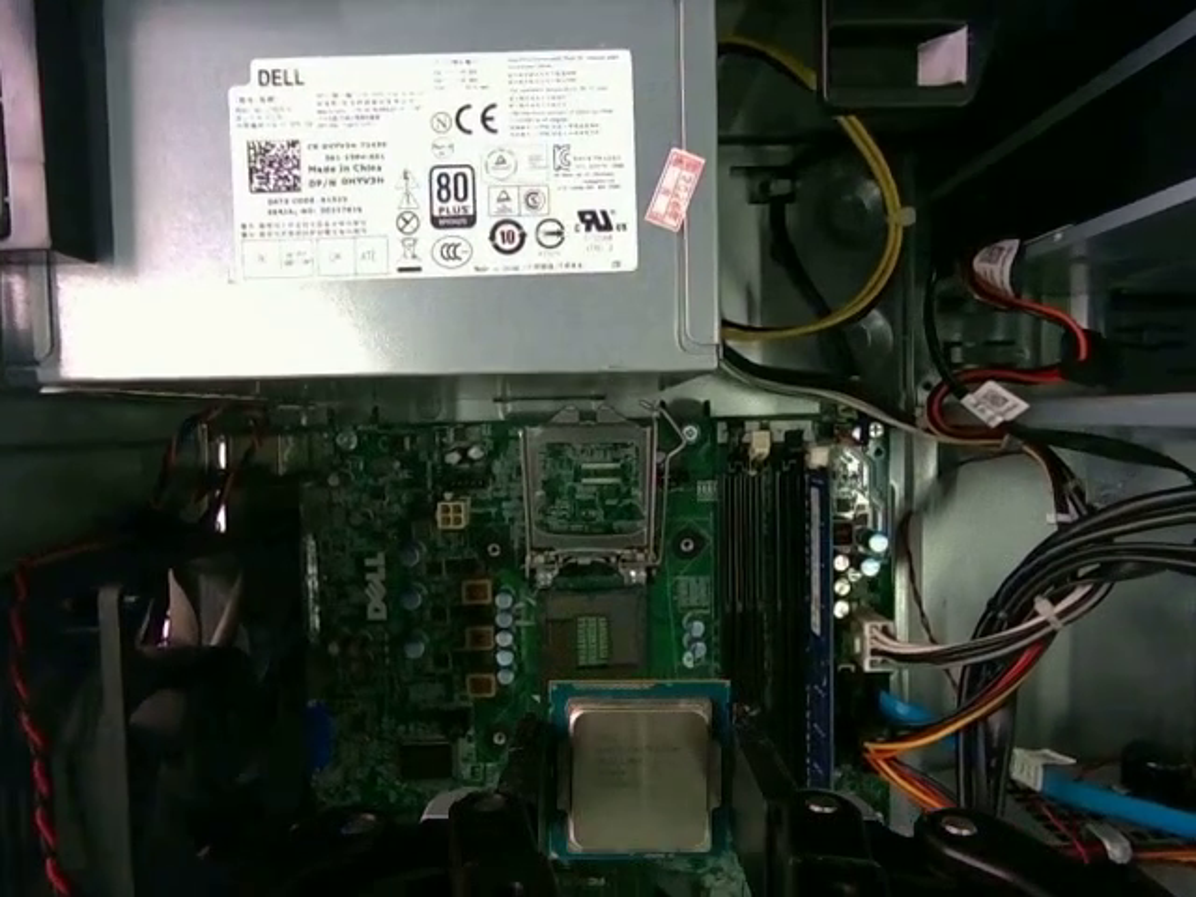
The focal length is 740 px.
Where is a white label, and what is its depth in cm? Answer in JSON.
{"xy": [415, 221], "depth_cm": 14.3}
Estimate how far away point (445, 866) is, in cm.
9.7
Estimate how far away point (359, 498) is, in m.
0.286
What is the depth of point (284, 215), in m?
0.142
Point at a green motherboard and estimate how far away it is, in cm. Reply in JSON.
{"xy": [404, 542], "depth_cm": 28.6}
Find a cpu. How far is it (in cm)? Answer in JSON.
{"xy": [641, 772], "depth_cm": 15.0}
